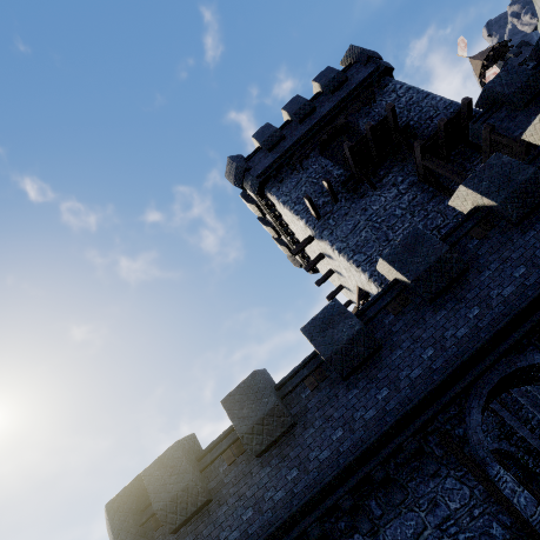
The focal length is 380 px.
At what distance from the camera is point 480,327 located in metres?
8.83

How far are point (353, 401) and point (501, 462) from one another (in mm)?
3587

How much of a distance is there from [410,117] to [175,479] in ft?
65.0

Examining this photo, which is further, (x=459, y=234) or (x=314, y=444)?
(x=459, y=234)

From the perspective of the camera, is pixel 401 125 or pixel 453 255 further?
pixel 401 125

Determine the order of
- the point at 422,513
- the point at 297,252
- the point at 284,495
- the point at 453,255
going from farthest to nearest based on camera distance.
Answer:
the point at 297,252 → the point at 453,255 → the point at 284,495 → the point at 422,513

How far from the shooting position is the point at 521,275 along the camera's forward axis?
29.6 feet

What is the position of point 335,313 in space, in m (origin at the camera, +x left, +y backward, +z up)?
(-1.82, -10.13, -1.20)

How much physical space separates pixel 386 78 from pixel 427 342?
61.8ft

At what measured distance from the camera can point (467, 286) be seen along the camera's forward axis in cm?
946

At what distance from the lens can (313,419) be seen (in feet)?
31.1

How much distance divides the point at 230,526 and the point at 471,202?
10.8 meters

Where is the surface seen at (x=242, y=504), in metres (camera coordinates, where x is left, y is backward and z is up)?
(0.67, -9.19, -5.94)

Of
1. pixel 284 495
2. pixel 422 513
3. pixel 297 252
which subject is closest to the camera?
pixel 422 513

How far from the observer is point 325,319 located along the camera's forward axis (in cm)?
1018

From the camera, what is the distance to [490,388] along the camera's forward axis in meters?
8.44

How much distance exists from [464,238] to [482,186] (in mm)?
1442

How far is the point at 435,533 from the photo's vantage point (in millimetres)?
7606

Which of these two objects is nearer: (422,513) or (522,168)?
(422,513)

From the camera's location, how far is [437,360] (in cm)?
888

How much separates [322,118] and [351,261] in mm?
9872

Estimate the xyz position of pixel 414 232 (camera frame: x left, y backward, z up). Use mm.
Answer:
(-4000, -10313, 1014)

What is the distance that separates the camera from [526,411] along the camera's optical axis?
2230 centimetres
